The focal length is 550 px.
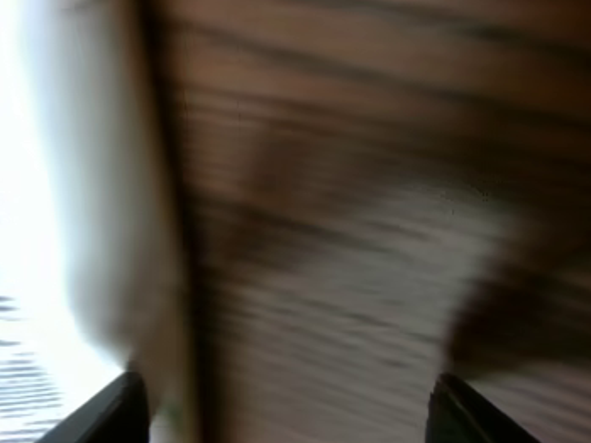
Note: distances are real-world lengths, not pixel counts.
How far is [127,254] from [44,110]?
0.099ft

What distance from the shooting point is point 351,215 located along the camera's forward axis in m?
0.090

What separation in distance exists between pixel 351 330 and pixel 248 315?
2.1 centimetres

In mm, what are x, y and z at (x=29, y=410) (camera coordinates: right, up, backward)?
(-64, -46, -132)

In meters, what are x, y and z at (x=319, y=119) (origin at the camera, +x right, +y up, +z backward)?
(0.004, 0.016, -0.083)

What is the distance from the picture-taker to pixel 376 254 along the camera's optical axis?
0.093 m

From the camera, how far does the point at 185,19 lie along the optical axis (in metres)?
0.082

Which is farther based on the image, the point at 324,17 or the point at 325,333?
the point at 325,333

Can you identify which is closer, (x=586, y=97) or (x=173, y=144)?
(x=586, y=97)

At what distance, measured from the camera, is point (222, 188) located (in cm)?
9.7

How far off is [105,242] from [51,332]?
2.9cm

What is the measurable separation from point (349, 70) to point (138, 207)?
0.047 metres

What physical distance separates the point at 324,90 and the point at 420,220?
0.025 metres

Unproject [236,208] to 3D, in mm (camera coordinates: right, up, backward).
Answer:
(-11, 2, -98)

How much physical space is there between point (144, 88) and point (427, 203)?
5.0 centimetres

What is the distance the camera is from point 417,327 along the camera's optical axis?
98 millimetres

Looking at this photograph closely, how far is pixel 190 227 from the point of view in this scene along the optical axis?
0.104 m

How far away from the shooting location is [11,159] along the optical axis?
0.326 ft

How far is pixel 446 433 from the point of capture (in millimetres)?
86

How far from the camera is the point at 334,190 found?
0.292 feet
